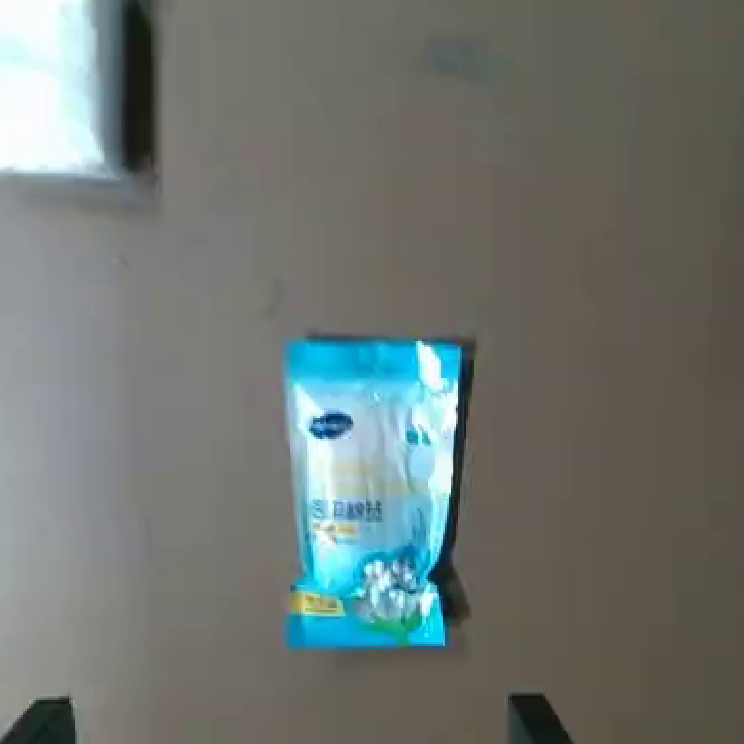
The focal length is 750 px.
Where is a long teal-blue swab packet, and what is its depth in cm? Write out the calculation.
Position in the image: (371, 405)
Edges: (375, 340), (375, 647)
Size in pixels = 647 − 340 = 307 px
Actual size ≈ 17.4 cm
Depth = focal length × actual size ÷ size in pixels = 750 × 17.4 ÷ 307 = 42.5 cm
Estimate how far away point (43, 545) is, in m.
0.436
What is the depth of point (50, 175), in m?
0.382
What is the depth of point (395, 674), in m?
0.448
